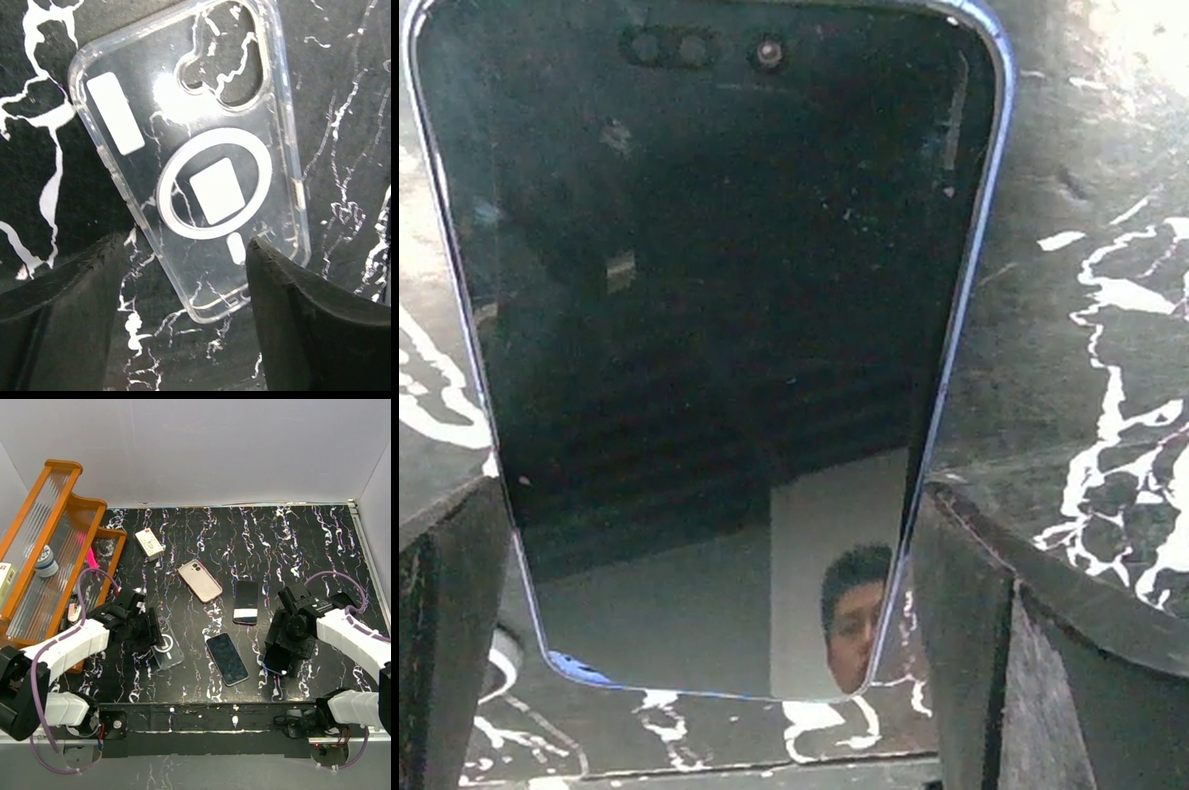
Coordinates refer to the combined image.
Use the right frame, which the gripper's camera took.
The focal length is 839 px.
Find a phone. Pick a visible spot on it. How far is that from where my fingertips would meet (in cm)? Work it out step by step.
Where the fingertips would meet: pixel (708, 498), depth ≈ 14.9 cm
Phone: pixel (703, 294), depth ≈ 11.8 cm
Ahead = object depth − fingertip depth = 11.8 − 14.9 = -3.1 cm
Right of the fingertips ≈ 0.1 cm
Down from the fingertips ≈ -3.2 cm
Straight-line distance = √(ahead² + right² + down²) = √((-3.1)² + 0.1² + (-3.2)²) = 4.5 cm
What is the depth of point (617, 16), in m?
0.095
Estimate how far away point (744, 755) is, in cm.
24.8
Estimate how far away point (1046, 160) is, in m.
0.126
